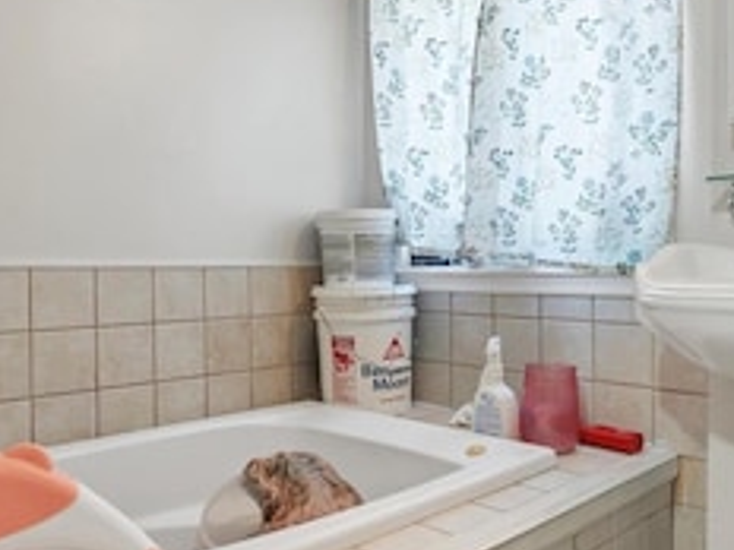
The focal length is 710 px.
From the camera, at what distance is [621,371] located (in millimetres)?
1648

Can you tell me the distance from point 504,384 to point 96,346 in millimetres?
970

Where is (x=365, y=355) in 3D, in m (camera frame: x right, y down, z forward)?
(0.00, 0.22, 1.91)

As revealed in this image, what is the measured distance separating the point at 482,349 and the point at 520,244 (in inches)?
12.6

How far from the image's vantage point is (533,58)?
1.76 metres

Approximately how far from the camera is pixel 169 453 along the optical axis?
5.40 feet

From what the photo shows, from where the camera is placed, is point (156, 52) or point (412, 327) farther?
point (412, 327)

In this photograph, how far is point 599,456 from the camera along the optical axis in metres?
1.53

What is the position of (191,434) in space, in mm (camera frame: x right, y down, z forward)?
(-411, 376, 1684)

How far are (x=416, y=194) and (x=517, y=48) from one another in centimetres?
48

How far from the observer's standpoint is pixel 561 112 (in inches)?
67.4

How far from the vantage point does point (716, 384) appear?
143 cm

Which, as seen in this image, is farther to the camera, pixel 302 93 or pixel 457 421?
pixel 302 93

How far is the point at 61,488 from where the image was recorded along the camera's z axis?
0.64 meters

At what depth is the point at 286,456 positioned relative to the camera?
136cm

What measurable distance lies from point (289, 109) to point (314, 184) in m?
0.23

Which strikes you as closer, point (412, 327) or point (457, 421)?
point (457, 421)

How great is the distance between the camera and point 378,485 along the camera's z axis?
5.36ft

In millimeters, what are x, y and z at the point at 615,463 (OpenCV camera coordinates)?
(519, 391, 1476)

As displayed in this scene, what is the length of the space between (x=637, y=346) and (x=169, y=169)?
3.91ft

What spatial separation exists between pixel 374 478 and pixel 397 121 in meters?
1.00
